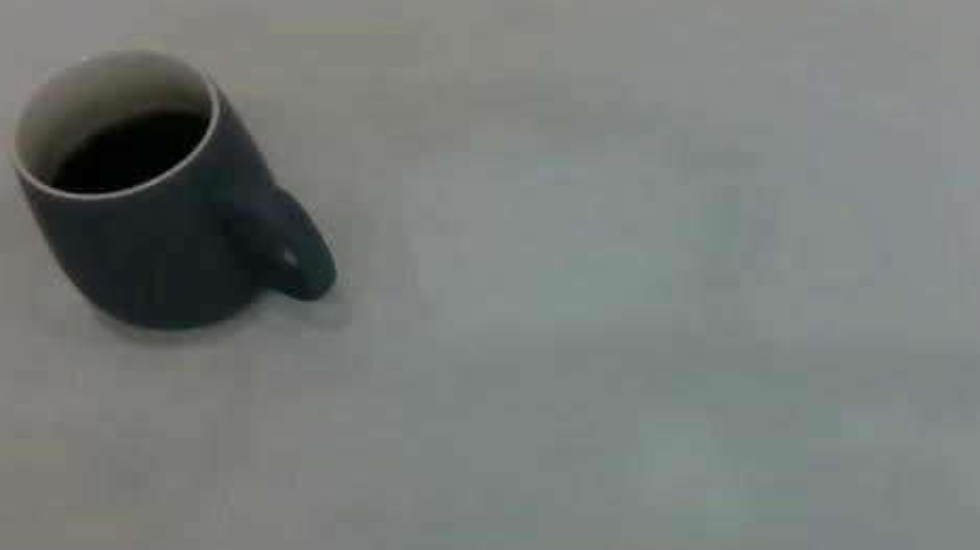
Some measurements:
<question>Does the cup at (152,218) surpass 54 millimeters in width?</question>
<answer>yep</answer>
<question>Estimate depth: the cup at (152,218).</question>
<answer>19.8 inches</answer>
